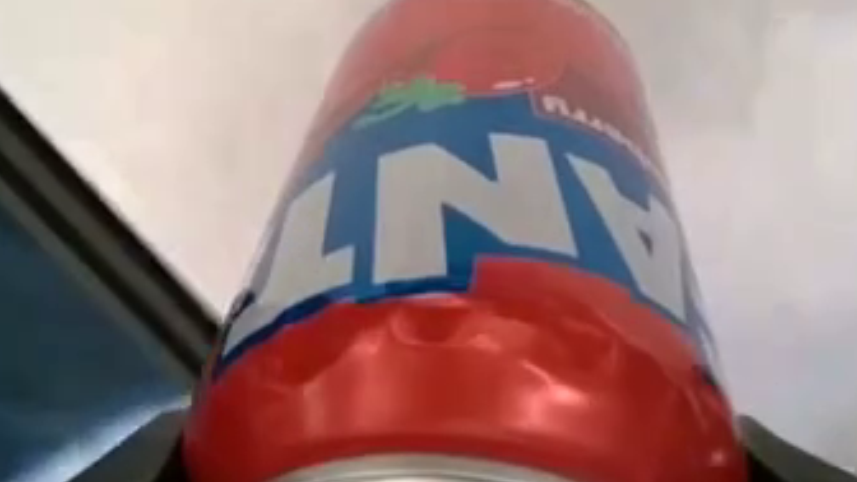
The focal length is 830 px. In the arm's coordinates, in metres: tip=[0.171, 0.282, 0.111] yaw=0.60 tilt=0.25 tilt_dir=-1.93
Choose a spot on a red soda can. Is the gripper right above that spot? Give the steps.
Red soda can: at (468, 340)
Going straight down, the gripper lands at: (484, 451)
Error right in the picture ≈ 0.000 m
Error up in the picture ≈ 0.028 m
Picture right, in the arm's axes = (cos(yaw), sin(yaw)) = (cos(0.60), sin(0.60)) = (0.825, 0.565)
Picture up, in the arm's axes = (-sin(yaw), cos(yaw)) = (-0.565, 0.825)
Move = error right × picture right + error up × picture up = 0.000 × (0.825, 0.565) + 0.028 × (-0.565, 0.825) = (-0.016, 0.023) m
New position = tip + move = (0.171, 0.282) + (-0.016, 0.023) = (0.155, 0.305) m
Distance to move = √((-0.016)² + 0.023²) = 0.028 m
Lined up (within 0.02 m)? 0.028 ≥ 0.02, so no
